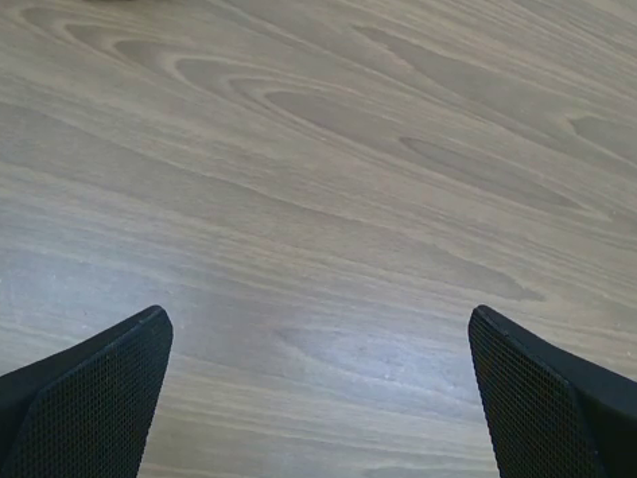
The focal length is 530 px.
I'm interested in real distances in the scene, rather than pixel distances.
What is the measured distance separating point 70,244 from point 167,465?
0.13m

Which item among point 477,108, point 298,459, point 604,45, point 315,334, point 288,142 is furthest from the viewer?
point 604,45

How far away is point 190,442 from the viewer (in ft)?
0.90

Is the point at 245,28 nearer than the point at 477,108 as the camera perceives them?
Yes

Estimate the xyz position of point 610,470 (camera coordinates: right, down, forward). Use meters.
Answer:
(0.041, 0.032, 0.071)

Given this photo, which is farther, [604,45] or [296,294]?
[604,45]

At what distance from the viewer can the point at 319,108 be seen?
0.35 metres

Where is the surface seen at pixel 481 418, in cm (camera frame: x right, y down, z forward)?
(10.4, 11.4, 32.8)

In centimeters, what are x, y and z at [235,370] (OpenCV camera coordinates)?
(-4.6, 7.3, 29.1)

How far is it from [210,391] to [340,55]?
234 millimetres

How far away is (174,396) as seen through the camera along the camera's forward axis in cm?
27.8

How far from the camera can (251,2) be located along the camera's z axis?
1.158ft

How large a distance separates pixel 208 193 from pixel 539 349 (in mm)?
238

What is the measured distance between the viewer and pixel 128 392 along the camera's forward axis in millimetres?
122

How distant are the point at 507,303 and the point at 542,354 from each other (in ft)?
0.87

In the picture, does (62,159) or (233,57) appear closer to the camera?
(62,159)

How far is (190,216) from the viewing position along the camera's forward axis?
305 millimetres

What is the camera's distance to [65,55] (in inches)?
12.09

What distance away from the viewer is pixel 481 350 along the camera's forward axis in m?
0.14

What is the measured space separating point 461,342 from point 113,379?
0.865 feet

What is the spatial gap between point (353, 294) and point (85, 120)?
18.4cm

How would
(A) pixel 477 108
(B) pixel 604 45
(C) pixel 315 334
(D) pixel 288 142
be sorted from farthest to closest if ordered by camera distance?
1. (B) pixel 604 45
2. (A) pixel 477 108
3. (D) pixel 288 142
4. (C) pixel 315 334

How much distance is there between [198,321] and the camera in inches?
11.49
